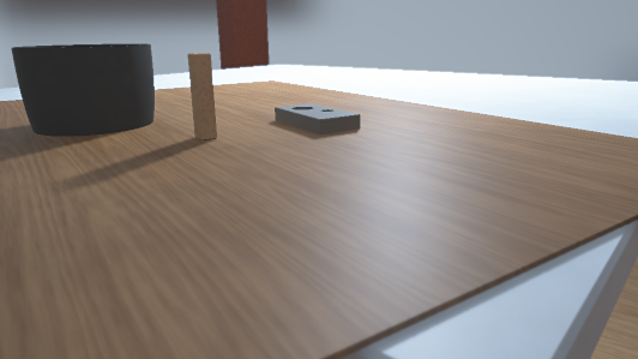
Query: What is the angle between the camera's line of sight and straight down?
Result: 73°
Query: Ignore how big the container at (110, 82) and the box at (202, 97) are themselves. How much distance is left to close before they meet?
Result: 59 mm
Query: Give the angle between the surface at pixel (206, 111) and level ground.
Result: 90°
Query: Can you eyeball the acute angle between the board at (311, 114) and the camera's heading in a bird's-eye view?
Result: 32°
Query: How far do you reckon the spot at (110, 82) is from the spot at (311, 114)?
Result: 147 mm
